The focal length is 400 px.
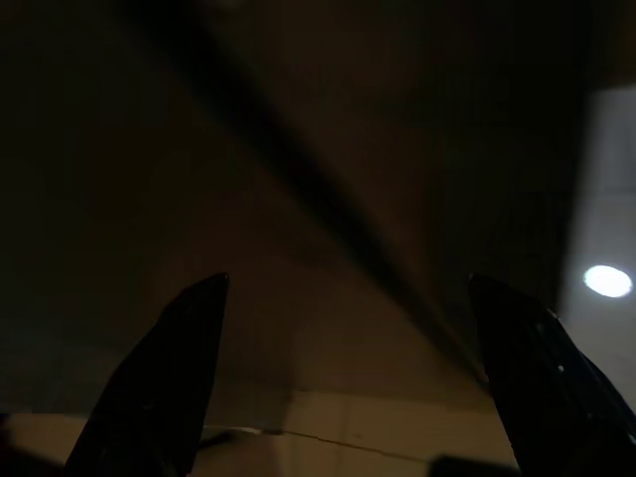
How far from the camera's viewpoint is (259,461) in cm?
86.5

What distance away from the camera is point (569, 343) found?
0.239 ft

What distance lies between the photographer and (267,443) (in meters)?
0.82

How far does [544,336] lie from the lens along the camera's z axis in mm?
74

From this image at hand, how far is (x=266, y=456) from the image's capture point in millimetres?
848

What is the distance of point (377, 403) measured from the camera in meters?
0.84

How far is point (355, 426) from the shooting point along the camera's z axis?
839mm

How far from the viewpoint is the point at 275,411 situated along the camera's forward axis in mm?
770
